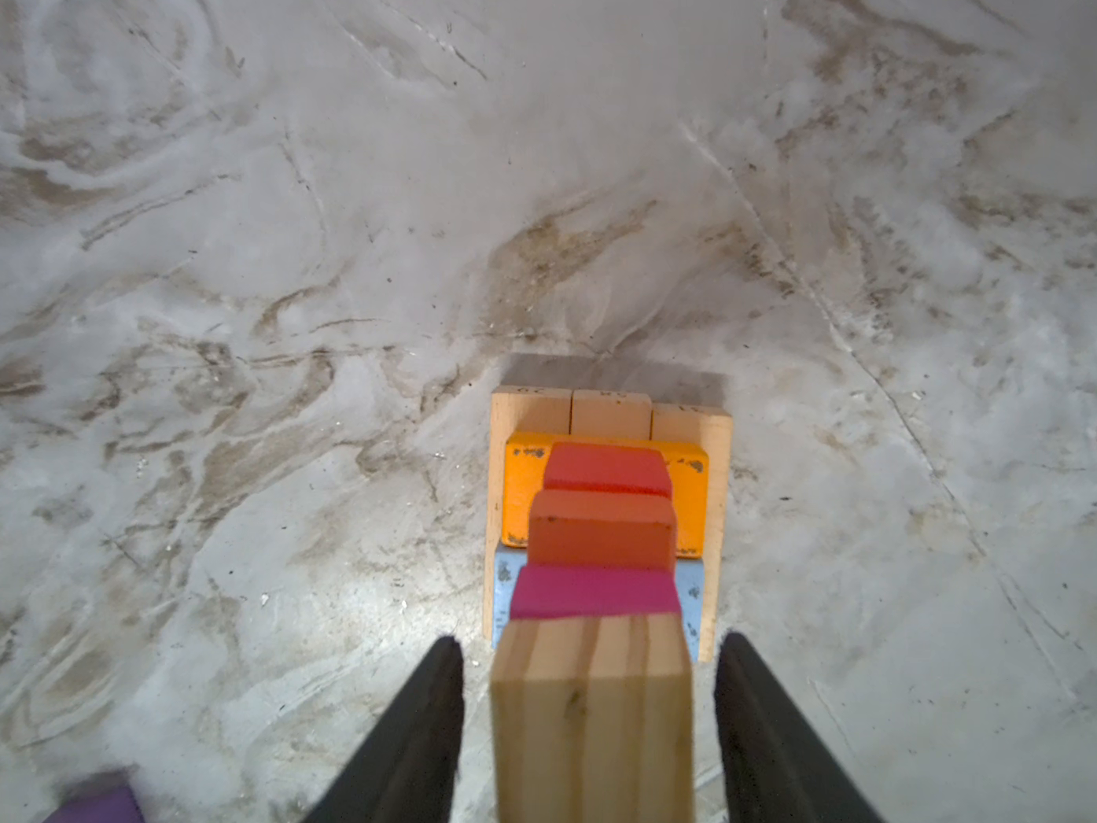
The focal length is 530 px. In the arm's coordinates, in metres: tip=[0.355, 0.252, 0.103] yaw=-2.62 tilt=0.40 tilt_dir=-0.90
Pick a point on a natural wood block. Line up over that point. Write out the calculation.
Natural wood block: pixel (589, 688)
Spot straight below the gripper: (585, 664)
Gap right in the picture ~ 0.002 m
Gap up in the picture ~ 0.008 m (as if seen from straight overhead; perspective puts the point's pixel below the landing spot)
Picture right, in the arm's axes = (cos(yaw), sin(yaw)) = (cos(-2.62), sin(-2.62)) = (-0.867, -0.498)
Picture up, in the arm's axes = (-sin(yaw), cos(yaw)) = (0.498, -0.867)
Move = gap right * picture right + gap up * picture up = 0.002 * (-0.867, -0.498) + 0.008 * (0.498, -0.867) = (0.002, -0.008) m
Target = tip + move = (0.355, 0.252) + (0.002, -0.008) = (0.357, 0.244) m
Length of the move = sqrt(0.002**2 + (-0.008)**2) = 0.008 m
Lined up before the move (within 0.02 m)? 0.008 < 0.02, so yes
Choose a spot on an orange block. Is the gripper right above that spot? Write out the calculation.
Orange block: pixel (589, 528)
Spot straight below the gripper: (585, 664)
Gap right in the picture ~ 0.001 m
Gap up in the picture ~ 0.019 m
Picture right, in the arm's axes = (cos(yaw), sin(yaw)) = (cos(-2.62), sin(-2.62)) = (-0.867, -0.498)
Picture up, in the arm's axes = (-sin(yaw), cos(yaw)) = (0.498, -0.867)
Move = gap right * picture right + gap up * picture up = 0.001 * (-0.867, -0.498) + 0.019 * (0.498, -0.867) = (0.009, -0.017) m
Target = tip + move = (0.355, 0.252) + (0.009, -0.017) = (0.364, 0.235) m
Length of the move = sqrt(0.009**2 + (-0.017)**2) = 0.019 m
Lined up (within 0.02 m)? 0.019 < 0.02, so yes
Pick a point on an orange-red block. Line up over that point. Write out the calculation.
Orange-red block: pixel (579, 472)
Spot straight below the gripper: (585, 664)
Gap right in the picture ~ -0.004 m
Gap up in the picture ~ 0.024 m
Picture right, in the arm's axes = (cos(yaw), sin(yaw)) = (cos(-2.62), sin(-2.62)) = (-0.867, -0.498)
Picture up, in the arm's axes = (-sin(yaw), cos(yaw)) = (0.498, -0.867)
Move = gap right * picture right + gap up * picture up = -0.004 * (-0.867, -0.498) + 0.024 * (0.498, -0.867) = (0.015, -0.019) m
Target = tip + move = (0.355, 0.252) + (0.015, -0.019) = (0.370, 0.233) m
Length of the move = sqrt(0.015**2 + (-0.019)**2) = 0.024 m
Lined up before the move (within 0.02 m)? 0.024 >= 0.02, so no
